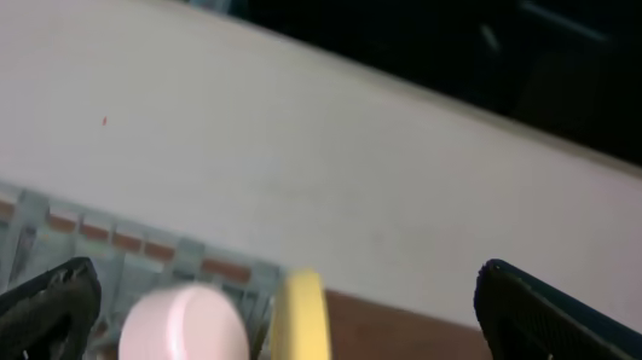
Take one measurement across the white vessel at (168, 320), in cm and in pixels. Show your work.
True size ≈ 10.3 cm
Edges: (125, 320), (242, 320)
Size in the image = 242 - 125 = 117 px
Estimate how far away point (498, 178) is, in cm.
69.3
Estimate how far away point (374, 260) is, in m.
0.69
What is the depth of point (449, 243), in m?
0.70
